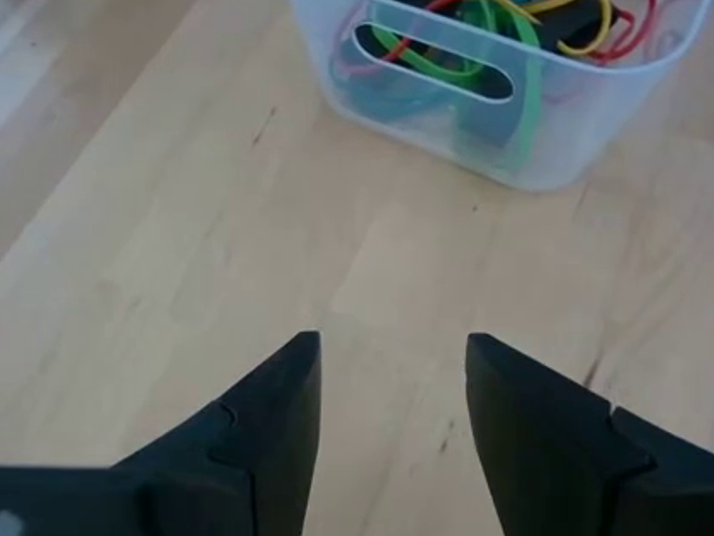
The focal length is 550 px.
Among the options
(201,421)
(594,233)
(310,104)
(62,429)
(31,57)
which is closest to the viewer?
(201,421)

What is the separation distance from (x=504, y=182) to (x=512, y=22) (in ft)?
0.22

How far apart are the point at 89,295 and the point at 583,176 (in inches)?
8.38

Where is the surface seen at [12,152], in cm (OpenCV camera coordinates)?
(-16.5, -5.6, 25.3)

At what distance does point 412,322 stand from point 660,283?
96 mm

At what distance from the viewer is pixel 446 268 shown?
0.727ft

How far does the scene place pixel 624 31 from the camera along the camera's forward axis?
0.25 meters

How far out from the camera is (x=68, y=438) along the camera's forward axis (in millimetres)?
201

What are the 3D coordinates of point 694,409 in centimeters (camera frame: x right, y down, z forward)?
(11.8, 4.9, 19.8)

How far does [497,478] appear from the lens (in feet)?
0.30

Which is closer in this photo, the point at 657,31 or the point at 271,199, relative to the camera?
the point at 271,199

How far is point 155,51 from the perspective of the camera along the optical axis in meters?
0.27

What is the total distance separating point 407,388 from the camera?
204 mm

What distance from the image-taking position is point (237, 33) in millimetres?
274

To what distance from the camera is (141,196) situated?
0.24 m

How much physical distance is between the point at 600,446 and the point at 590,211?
0.597 ft

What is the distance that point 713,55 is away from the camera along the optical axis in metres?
0.26

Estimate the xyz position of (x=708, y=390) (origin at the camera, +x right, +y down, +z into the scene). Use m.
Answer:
(0.124, 0.043, 0.200)

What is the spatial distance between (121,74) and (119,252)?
3.93 inches

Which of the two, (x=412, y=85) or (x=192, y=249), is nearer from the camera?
(x=412, y=85)

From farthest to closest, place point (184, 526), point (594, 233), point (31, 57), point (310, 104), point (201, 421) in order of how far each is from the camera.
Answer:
point (31, 57) → point (310, 104) → point (594, 233) → point (201, 421) → point (184, 526)

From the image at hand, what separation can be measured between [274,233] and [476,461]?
11.8 centimetres

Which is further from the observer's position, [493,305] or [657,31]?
[657,31]
